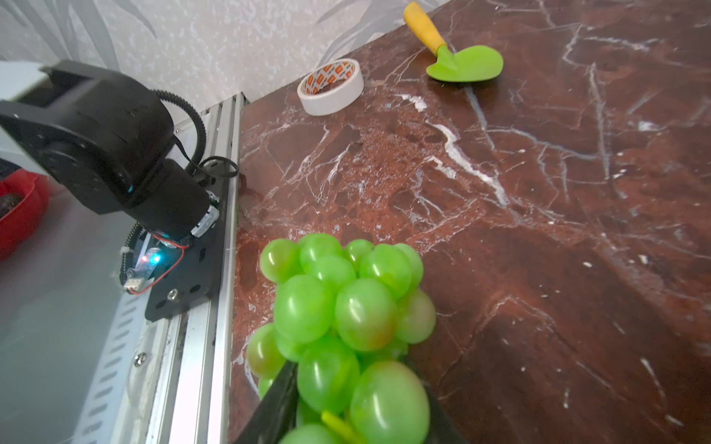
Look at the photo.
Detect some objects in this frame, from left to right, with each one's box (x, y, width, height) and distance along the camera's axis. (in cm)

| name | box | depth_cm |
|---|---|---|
| white tape roll | [297, 59, 67, 57] | 33.1 |
| green toy shovel | [403, 2, 100, 80] | 28.4 |

